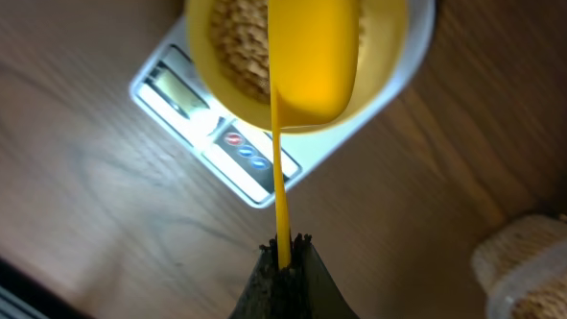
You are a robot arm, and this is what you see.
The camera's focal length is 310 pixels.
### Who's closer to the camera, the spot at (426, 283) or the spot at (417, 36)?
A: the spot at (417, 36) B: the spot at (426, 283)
A

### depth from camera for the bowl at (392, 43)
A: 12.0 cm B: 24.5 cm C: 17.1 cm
C

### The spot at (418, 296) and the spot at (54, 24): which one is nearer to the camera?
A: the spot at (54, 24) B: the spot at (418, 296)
A

